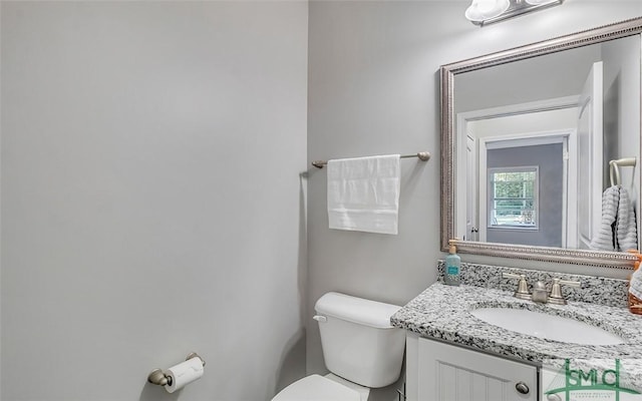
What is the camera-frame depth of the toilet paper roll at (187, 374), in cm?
114.4
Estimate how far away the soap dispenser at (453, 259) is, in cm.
134.4
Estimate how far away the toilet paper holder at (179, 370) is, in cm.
111.7
